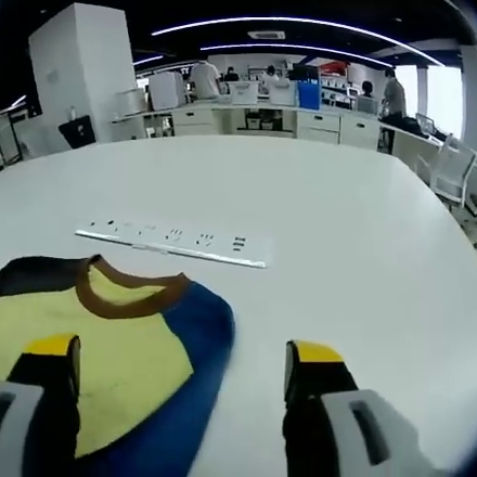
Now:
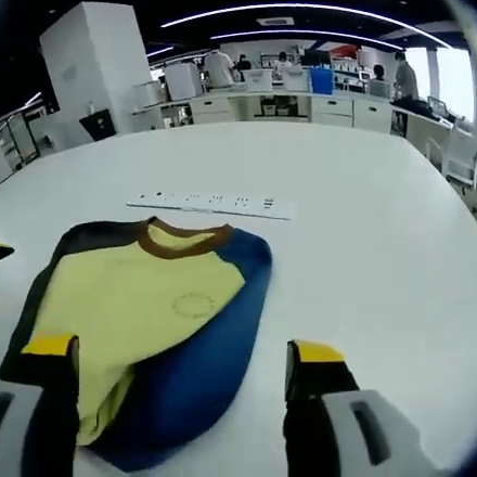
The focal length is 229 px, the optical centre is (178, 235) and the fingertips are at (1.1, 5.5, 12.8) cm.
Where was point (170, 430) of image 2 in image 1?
out of view
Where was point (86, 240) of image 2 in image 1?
[20, 280]
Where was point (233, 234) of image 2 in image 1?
[188, 290]
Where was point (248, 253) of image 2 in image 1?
[204, 319]
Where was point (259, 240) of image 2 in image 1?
[219, 301]
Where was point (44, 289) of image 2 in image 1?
out of view
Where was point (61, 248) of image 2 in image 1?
out of view
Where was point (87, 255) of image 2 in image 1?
[21, 299]
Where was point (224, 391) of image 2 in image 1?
out of view
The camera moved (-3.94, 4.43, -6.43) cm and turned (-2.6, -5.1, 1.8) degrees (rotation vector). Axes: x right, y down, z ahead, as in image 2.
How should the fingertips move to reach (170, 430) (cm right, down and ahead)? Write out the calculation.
Same point in image 1: out of view, so can't triangulate
Estimated depth ≈ 11.3 cm
Right of the camera ≈ -0.5 cm
Down from the camera ≈ 13.2 cm
From the fingertips = (right, down, depth) - fingertips = (-0.5, 13.2, 11.3) - (1.1, 5.5, 12.8) = (-1.6, 7.7, -1.5) cm
Between the fingers? no
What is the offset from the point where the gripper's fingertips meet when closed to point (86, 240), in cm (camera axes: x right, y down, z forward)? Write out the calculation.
Same point in image 1: (20, 280)
Lens distortion: too large to triangulate
Estimated depth ≈ 32.6 cm
Right of the camera ≈ -13.9 cm
Down from the camera ≈ 0.7 cm
From the fingertips = (right, down, depth) - fingertips = (-13.9, 0.7, 32.6) - (1.1, 5.5, 12.8) = (-15.0, -4.8, 19.8) cm
Between the fingers? no
